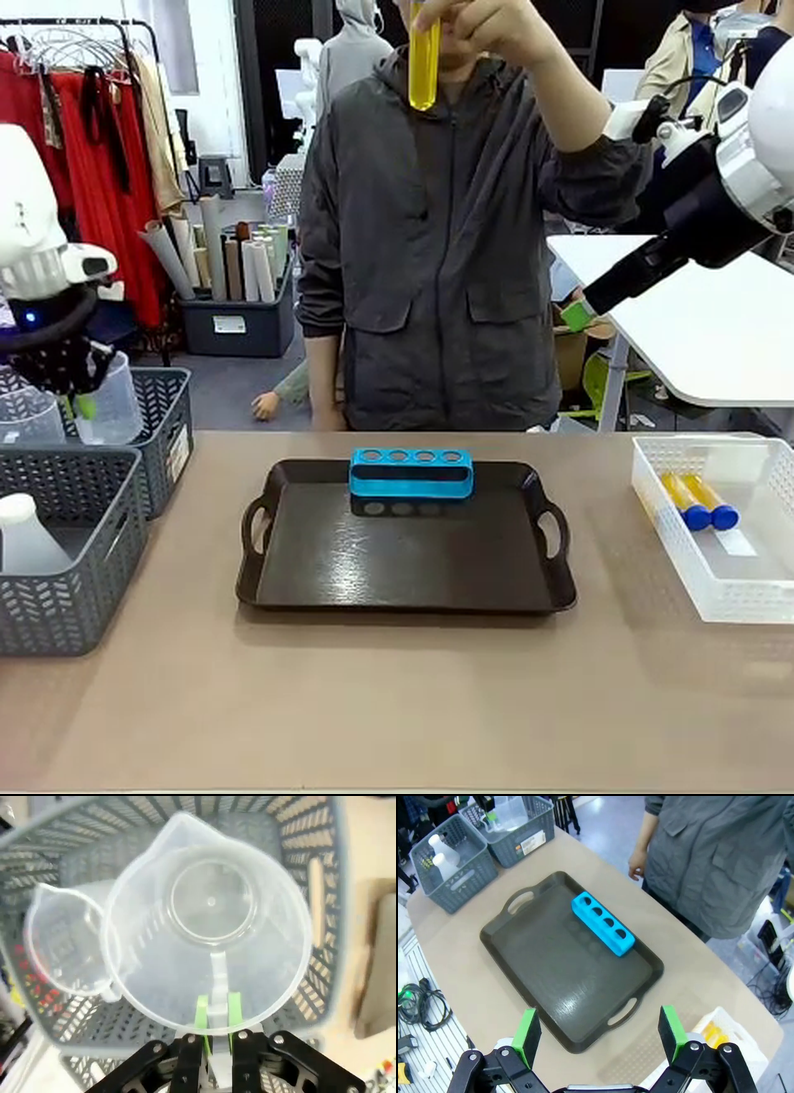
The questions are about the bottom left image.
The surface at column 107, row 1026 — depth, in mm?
About 230 millimetres
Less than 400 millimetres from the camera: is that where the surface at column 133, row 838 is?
Yes
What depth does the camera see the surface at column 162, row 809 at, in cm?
About 18.3 centimetres
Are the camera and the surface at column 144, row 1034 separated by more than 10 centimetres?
Yes
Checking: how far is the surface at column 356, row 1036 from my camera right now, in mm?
About 316 millimetres
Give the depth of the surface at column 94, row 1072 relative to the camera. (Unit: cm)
About 27.3 centimetres
